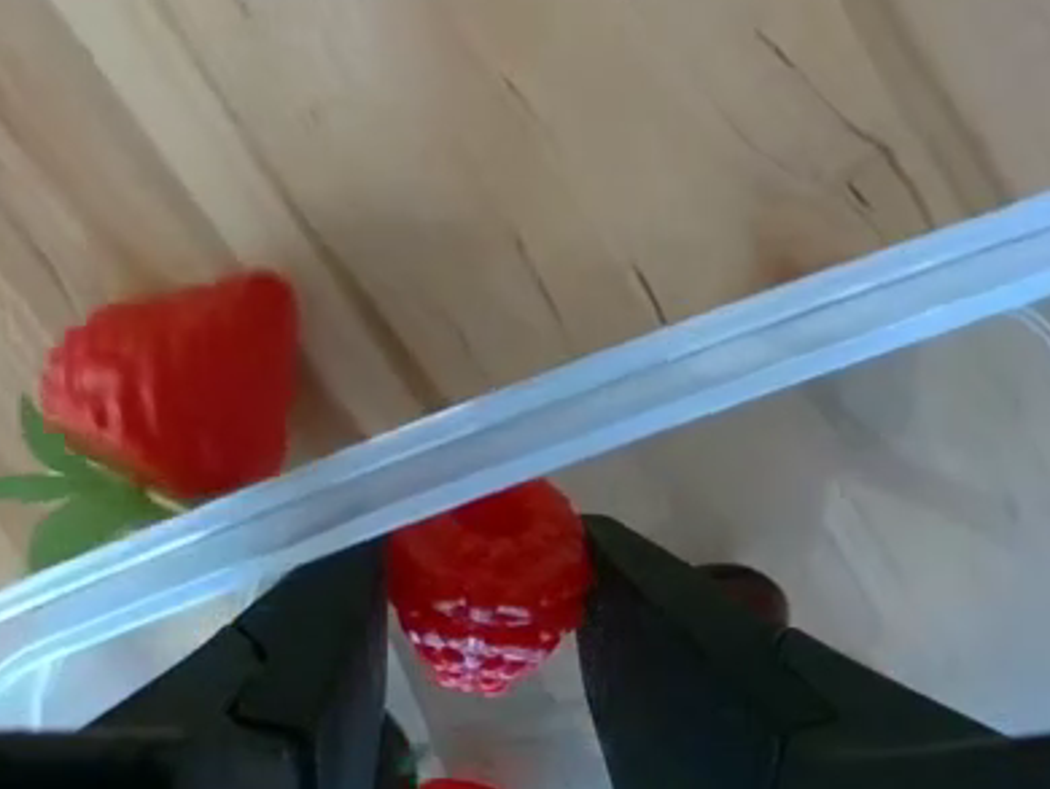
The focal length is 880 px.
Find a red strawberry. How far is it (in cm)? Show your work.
Pixel: (485, 585)
Endpoints: (405, 627), (586, 559)
Size in pixels = √((586 − 405)² + (627 − 559)²) = 193 px
Actual size ≈ 2.2 cm
Depth = focal length × actual size ÷ size in pixels = 880 × 2.2 ÷ 193 = 10.0 cm
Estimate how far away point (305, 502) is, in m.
0.099
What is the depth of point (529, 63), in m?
0.118
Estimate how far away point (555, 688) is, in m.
0.131
